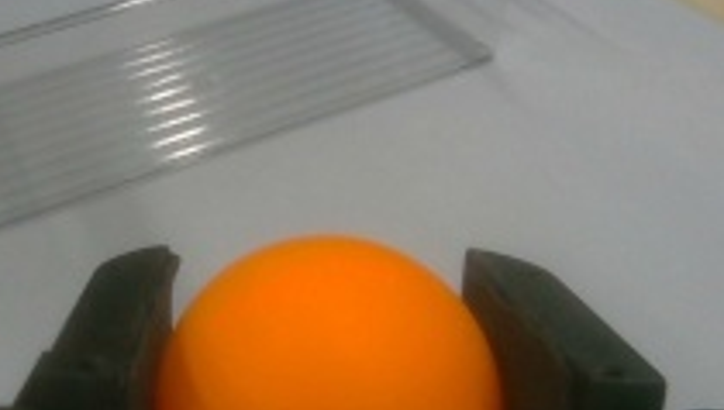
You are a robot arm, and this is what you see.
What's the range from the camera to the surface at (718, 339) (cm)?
Estimated at 24.7cm.
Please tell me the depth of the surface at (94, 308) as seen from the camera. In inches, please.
Roughly 3.0in.
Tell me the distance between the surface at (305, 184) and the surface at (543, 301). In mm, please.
Close to 205mm.
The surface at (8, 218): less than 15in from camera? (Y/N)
Y
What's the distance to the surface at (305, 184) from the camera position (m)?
Maybe 0.285m.
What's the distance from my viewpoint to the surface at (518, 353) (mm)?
Somewhere near 81mm.
